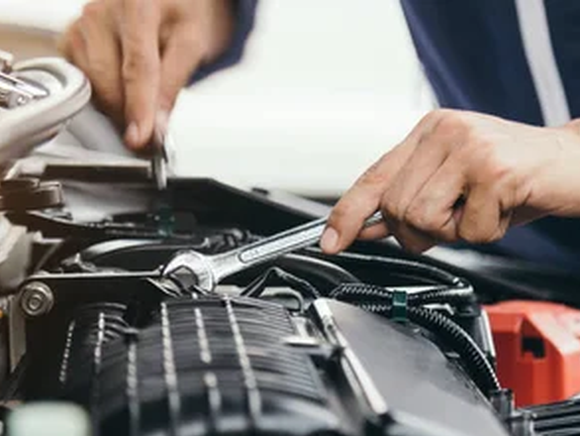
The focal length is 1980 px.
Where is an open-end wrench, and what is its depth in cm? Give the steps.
Location: (244, 256)
Endpoints: (165, 276), (381, 215)
Size in the image = √((381 - 165)² + (276 - 215)²) = 224 px
Real size ≈ 13.0 cm
Distance from the camera = focal length · real size / size in the image = 1980 · 13.0 / 224 = 114.9 cm
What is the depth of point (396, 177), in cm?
120.4
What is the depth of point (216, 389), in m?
0.874
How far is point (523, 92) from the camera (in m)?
1.478
